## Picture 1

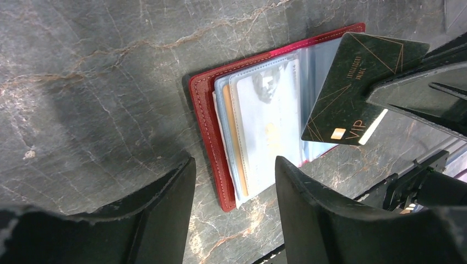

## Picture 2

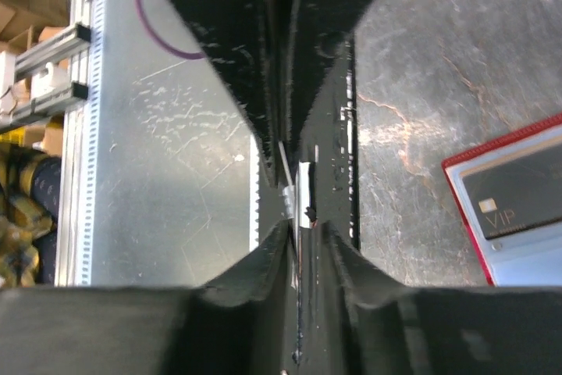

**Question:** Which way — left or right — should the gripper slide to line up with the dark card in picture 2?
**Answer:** Right

